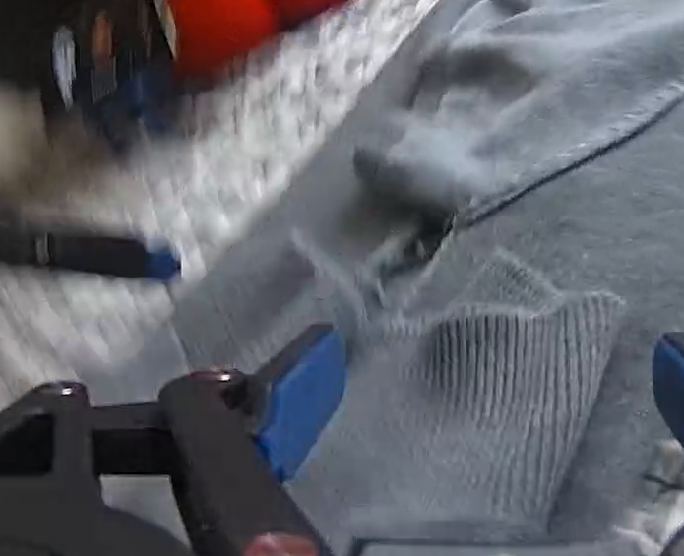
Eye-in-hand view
[request] Would the point at (87,378) be farther from the viewpoint than the point at (617,357)?
1) Yes 2) No
[reply] 1) Yes
[request] Would the point at (338,80) be farther from the viewpoint than the point at (50,432)?
1) No 2) Yes
[reply] 2) Yes
[request] Would the point at (527,132) be farther from the viewpoint than the point at (153,32)?
1) No 2) Yes
[reply] 1) No
[request] Straight-line distance, the point at (617,357) to the point at (50,432)?
1) 24 inches 2) 3 inches 3) 6 inches 4) 12 inches
[reply] 3) 6 inches
[request] Find the real distance, not the image one, between the point at (506,503) and the point at (153,32).
1) 43 inches 2) 20 inches
[reply] 2) 20 inches
[request] Estimate the distance between the camera and the point at (506,503).
1) 11 inches 2) 20 inches 3) 6 inches
[reply] 3) 6 inches
